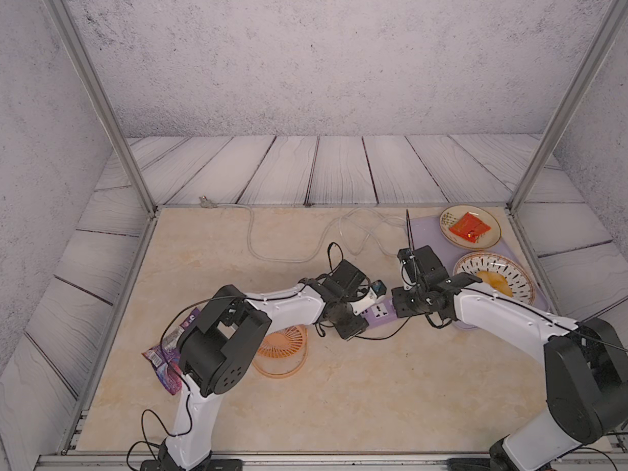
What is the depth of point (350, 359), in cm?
90.8
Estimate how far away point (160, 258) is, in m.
1.112
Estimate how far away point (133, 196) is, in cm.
118.7
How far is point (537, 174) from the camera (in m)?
1.139
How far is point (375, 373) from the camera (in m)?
0.884
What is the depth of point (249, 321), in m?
0.528
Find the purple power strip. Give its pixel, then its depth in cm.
(383, 311), 95.3 cm
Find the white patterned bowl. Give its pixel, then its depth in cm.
(521, 283), 101.9 cm
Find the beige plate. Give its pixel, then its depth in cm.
(449, 217), 118.3 cm
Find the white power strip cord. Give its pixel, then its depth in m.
(355, 216), 1.220 m
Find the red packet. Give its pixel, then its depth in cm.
(471, 225), 114.7 cm
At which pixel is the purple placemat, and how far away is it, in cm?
(427, 230), 116.2 cm
